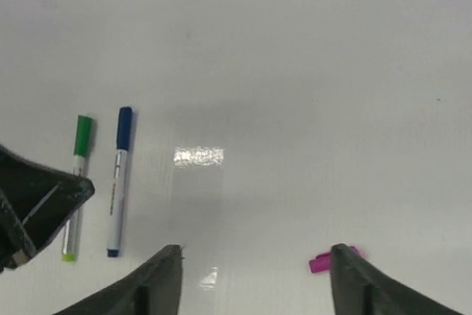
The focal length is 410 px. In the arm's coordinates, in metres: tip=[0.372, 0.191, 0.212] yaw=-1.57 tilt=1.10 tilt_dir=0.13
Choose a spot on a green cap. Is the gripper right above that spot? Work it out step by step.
Green cap: pixel (81, 146)
Where the gripper would land: (312, 272)
Offset right in the image ≈ -0.216 m
Offset up in the image ≈ 0.120 m
Image right, in the arm's axes = (cos(yaw), sin(yaw)) = (cos(-1.57), sin(-1.57)) = (0.001, -1.000)
Image up, in the arm's axes = (-sin(yaw), cos(yaw)) = (1.000, 0.001)
Move = offset right · image right + offset up · image up = -0.216 · (0.001, -1.000) + 0.120 · (1.000, 0.001) = (0.120, 0.216) m
Goal = tip + move = (0.372, 0.191) + (0.120, 0.216) = (0.492, 0.407) m
Length of the move = √(0.120² + 0.216²) = 0.247 m
Lined up (within 0.02 m)? 0.247 ≥ 0.02, so no
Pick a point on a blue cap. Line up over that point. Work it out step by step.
Blue cap: pixel (125, 111)
Where the gripper would land: (312, 272)
Offset right in the image ≈ -0.171 m
Offset up in the image ≈ 0.151 m
Image right, in the arm's axes = (cos(yaw), sin(yaw)) = (cos(-1.57), sin(-1.57)) = (0.001, -1.000)
Image up, in the arm's axes = (-sin(yaw), cos(yaw)) = (1.000, 0.001)
Move = offset right · image right + offset up · image up = -0.171 · (0.001, -1.000) + 0.151 · (1.000, 0.001) = (0.151, 0.171) m
Goal = tip + move = (0.372, 0.191) + (0.151, 0.171) = (0.523, 0.362) m
Length of the move = √(0.151² + 0.171²) = 0.228 m
Lined up before the move (within 0.02 m)? 0.228 ≥ 0.02, so no
